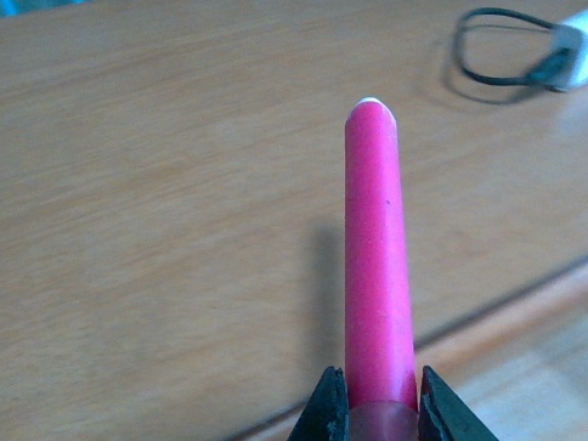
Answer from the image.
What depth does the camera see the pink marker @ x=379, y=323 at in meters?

0.112

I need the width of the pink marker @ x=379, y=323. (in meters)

0.016

